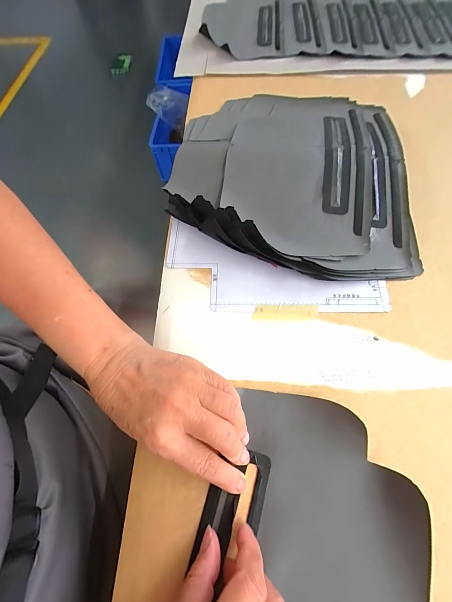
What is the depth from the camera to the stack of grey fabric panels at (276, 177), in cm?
38.2
